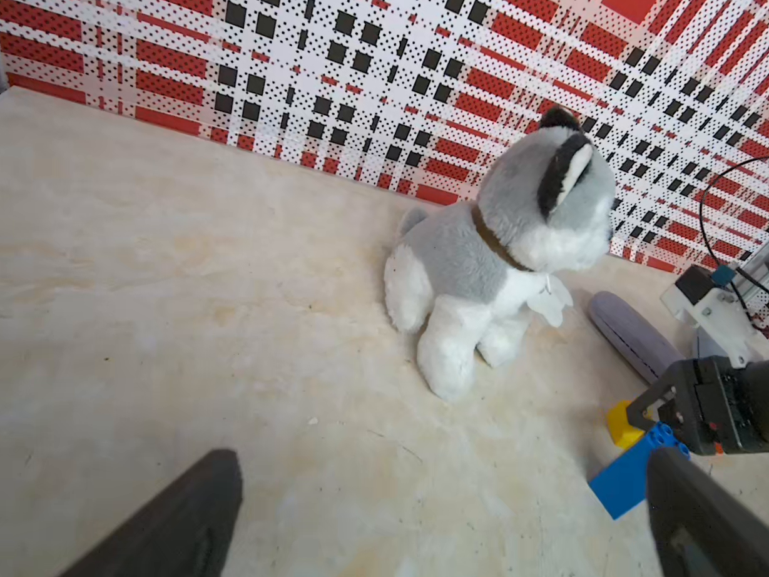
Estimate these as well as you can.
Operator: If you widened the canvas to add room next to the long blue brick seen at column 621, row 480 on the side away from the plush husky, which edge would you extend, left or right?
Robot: right
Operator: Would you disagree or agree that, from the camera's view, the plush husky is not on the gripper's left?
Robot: agree
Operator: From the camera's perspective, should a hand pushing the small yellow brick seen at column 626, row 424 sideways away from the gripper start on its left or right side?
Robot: left
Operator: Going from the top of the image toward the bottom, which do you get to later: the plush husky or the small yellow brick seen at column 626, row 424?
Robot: the small yellow brick
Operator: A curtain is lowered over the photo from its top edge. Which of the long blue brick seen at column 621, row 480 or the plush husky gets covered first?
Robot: the plush husky
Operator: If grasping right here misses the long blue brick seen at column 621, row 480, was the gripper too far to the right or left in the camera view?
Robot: left
